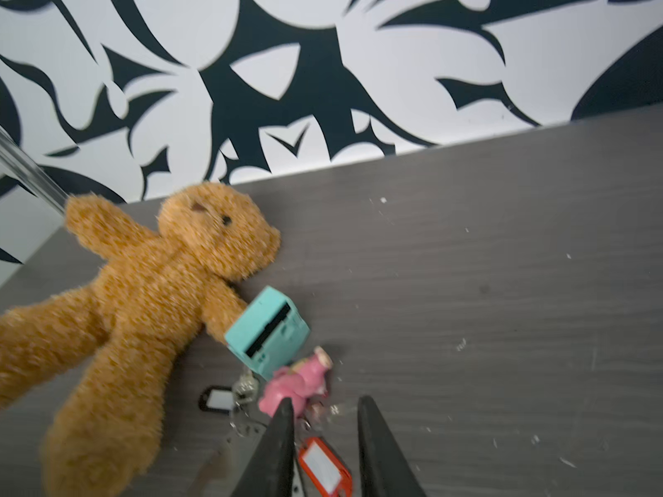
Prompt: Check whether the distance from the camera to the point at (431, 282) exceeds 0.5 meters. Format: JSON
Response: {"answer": false}

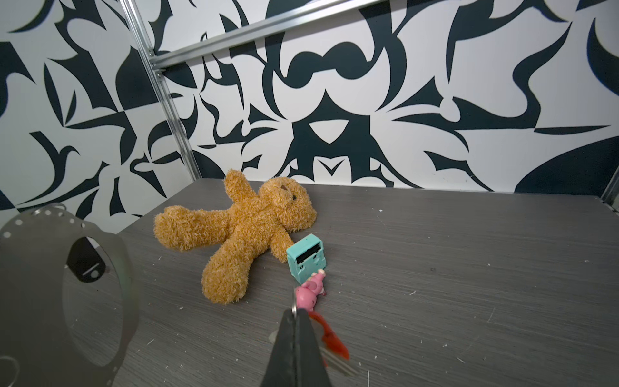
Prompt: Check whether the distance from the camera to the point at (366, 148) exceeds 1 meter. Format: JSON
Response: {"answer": false}

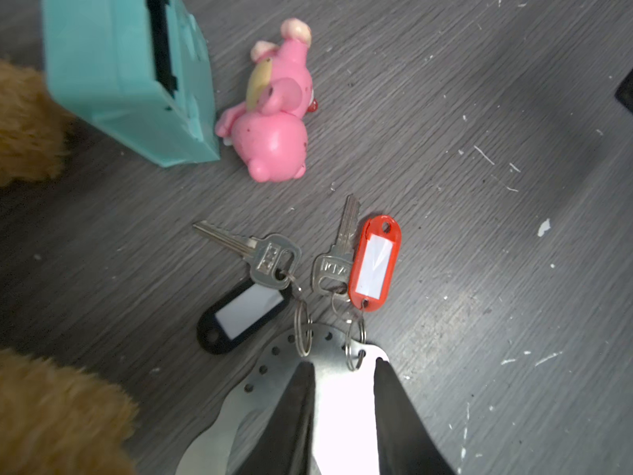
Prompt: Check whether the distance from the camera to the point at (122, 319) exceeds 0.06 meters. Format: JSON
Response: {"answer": true}

